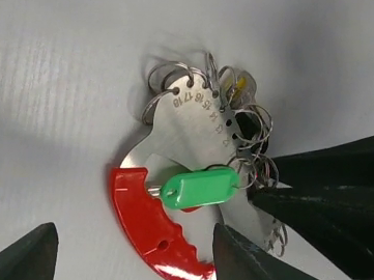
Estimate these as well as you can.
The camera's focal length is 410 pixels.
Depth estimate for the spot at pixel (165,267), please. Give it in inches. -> about 9.2 inches
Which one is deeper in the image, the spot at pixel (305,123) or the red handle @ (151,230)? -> the spot at pixel (305,123)
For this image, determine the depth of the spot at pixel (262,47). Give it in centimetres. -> about 24.4 centimetres
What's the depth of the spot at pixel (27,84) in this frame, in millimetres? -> about 164 millimetres
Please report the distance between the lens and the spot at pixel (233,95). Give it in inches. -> about 9.2 inches
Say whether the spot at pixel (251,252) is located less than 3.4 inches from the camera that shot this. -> no
